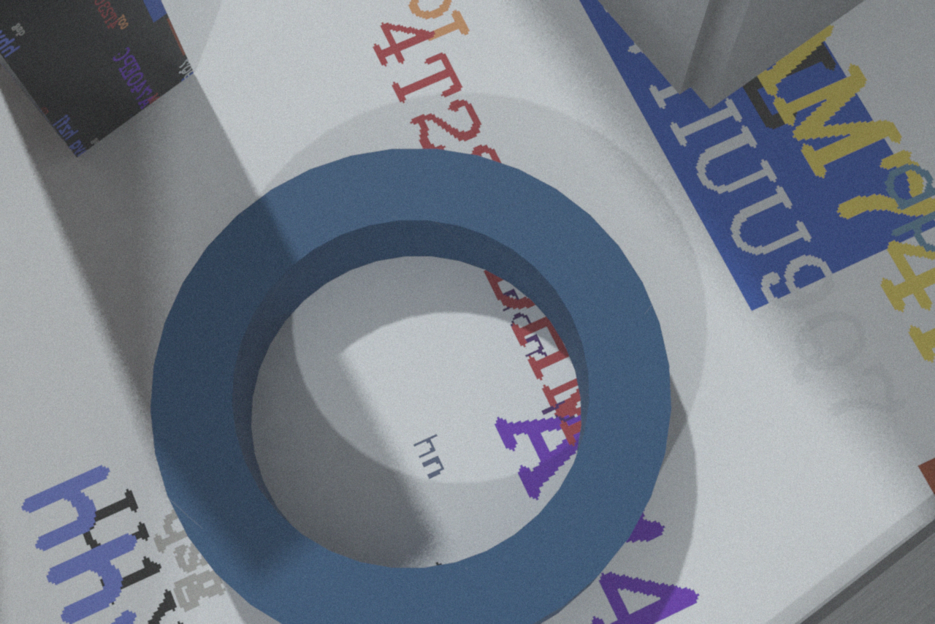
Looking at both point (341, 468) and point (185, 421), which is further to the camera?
point (341, 468)

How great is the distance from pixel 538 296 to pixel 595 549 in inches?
2.45

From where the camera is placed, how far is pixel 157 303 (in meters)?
0.308

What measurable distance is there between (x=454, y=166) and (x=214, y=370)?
0.228 feet

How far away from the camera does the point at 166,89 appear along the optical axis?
0.322 m

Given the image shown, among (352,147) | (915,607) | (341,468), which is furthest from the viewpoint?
(352,147)

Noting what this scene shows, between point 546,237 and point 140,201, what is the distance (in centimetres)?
10.2

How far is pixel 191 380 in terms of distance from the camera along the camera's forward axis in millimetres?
278

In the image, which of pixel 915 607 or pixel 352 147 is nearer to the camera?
pixel 915 607

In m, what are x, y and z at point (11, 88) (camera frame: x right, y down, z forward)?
(-0.114, -0.056, 0.325)

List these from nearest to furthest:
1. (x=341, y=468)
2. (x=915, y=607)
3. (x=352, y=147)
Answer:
(x=915, y=607)
(x=341, y=468)
(x=352, y=147)

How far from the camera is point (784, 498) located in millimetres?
293

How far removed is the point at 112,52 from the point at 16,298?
0.063 meters

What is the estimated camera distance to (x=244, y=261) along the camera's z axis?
28.5 centimetres

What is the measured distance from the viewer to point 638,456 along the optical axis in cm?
27.2

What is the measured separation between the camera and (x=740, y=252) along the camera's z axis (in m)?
0.310

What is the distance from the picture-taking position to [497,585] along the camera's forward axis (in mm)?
264

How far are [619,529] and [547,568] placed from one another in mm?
17

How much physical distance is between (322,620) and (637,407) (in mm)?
79

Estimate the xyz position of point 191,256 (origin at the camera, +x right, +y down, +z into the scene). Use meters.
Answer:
(-0.066, -0.013, 0.312)

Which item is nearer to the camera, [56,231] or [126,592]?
[126,592]

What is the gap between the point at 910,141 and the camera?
0.318 m

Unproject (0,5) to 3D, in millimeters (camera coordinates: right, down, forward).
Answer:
(-92, -60, 257)
